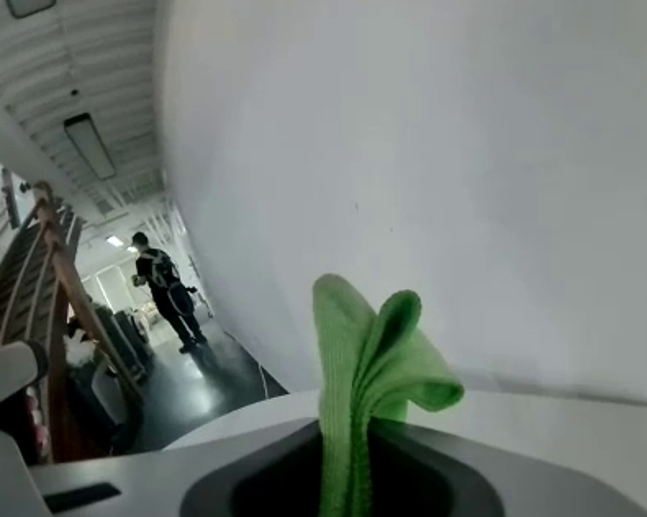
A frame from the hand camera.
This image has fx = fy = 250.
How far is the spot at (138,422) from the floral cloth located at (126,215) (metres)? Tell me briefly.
There isn't a floral cloth in this view.
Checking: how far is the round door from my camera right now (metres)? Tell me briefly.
I can't find the round door in this picture.
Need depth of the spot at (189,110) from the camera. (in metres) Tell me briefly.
The spot at (189,110) sits about 0.918 metres away.
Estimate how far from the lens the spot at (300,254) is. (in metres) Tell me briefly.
0.548 metres from the camera.
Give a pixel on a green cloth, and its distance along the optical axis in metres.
(364,393), 0.092 metres
